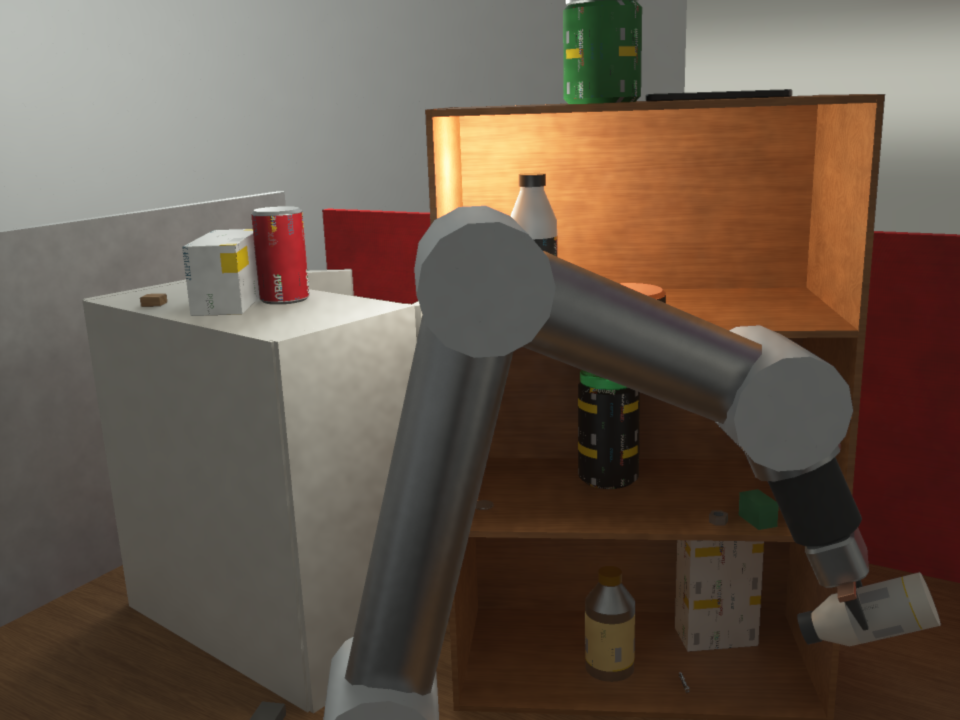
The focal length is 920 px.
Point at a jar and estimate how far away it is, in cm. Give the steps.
Position in the image: (607, 432)
Endpoints: (578, 429), (639, 429)
Size in the image = 639 - 578 = 61 px
True size ≈ 7.7 cm
Depth = focal length * true size / size in the image = 920 * 7.7 / 61 = 116.1 cm
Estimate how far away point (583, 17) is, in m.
0.991
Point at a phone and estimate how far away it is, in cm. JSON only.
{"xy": [719, 95], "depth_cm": 100.6}
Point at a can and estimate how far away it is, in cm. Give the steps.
Position in the image: (280, 255)
Endpoints: (276, 207), (284, 303)
Size in the image = sqrt((284 - 276)^2 + (303 - 207)^2) = 96 px
True size ≈ 12.4 cm
Depth = focal length * true size / size in the image = 920 * 12.4 / 96 = 118.8 cm
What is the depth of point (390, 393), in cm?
117.4
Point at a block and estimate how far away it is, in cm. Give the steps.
Position in the image: (758, 509)
Endpoints: (759, 490), (759, 529)
Size in the image = 529 - 490 = 39 px
True size ≈ 4.7 cm
Depth = focal length * true size / size in the image = 920 * 4.7 / 39 = 110.9 cm
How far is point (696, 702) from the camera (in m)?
1.138
